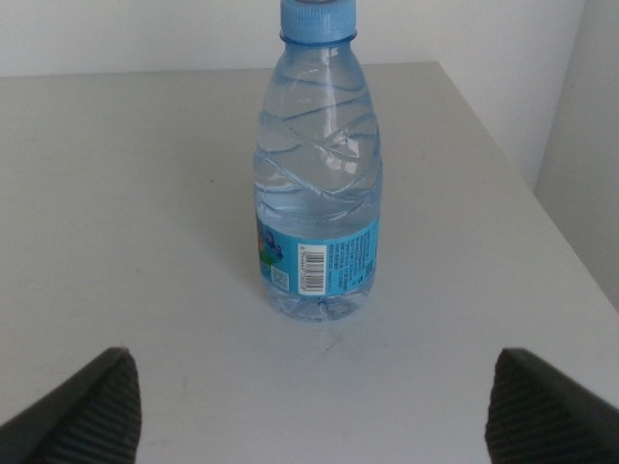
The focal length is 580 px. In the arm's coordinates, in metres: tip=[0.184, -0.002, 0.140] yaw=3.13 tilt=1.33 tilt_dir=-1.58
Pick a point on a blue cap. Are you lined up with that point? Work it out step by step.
Blue cap: pixel (316, 26)
Going straight down, the gripper lands: below the image
Offset right in the image: about 0.005 m
Offset up in the image: about 0.159 m
Image right, in the arm's axes = (cos(yaw), sin(yaw)) = (cos(3.13), sin(3.13)) = (-1.000, 0.012)
Image up, in the arm's axes = (-sin(yaw), cos(yaw)) = (-0.012, -1.000)
Move = offset right * image right + offset up * image up = 0.005 * (-1.000, 0.012) + 0.159 * (-0.012, -1.000) = (-0.007, -0.159) m
Goal = tip + move = (0.184, -0.002) + (-0.007, -0.159) = (0.177, -0.161) m
Distance to move = sqrt((-0.007)^2 + (-0.159)^2) = 0.159 m
Lined up (within 0.02 m)? 0.159 >= 0.02, so no
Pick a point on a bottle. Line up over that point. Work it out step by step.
Bottle: pixel (319, 139)
Going straight down, the gripper lands: below the image
Offset right in the image: about 0.007 m
Offset up in the image: about 0.156 m
Image right, in the arm's axes = (cos(yaw), sin(yaw)) = (cos(3.13), sin(3.13)) = (-1.000, 0.012)
Image up, in the arm's axes = (-sin(yaw), cos(yaw)) = (-0.012, -1.000)
Move = offset right * image right + offset up * image up = 0.007 * (-1.000, 0.012) + 0.156 * (-0.012, -1.000) = (-0.009, -0.156) m
Goal = tip + move = (0.184, -0.002) + (-0.009, -0.156) = (0.175, -0.158) m
Distance to move = sqrt((-0.009)^2 + (-0.156)^2) = 0.156 m
Lined up to begin with (within 0.02 m)? 0.156 >= 0.02, so no
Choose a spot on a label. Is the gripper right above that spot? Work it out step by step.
Label: pixel (314, 268)
Going straight down, the gripper lands: below the image
Offset right in the image: about 0.006 m
Offset up in the image: about 0.149 m
Image right, in the arm's axes = (cos(yaw), sin(yaw)) = (cos(3.13), sin(3.13)) = (-1.000, 0.012)
Image up, in the arm's axes = (-sin(yaw), cos(yaw)) = (-0.012, -1.000)
Move = offset right * image right + offset up * image up = 0.006 * (-1.000, 0.012) + 0.149 * (-0.012, -1.000) = (-0.008, -0.149) m
Goal = tip + move = (0.184, -0.002) + (-0.008, -0.149) = (0.176, -0.151) m
Distance to move = sqrt((-0.008)^2 + (-0.149)^2) = 0.149 m
Lined up (within 0.02 m)? 0.149 >= 0.02, so no
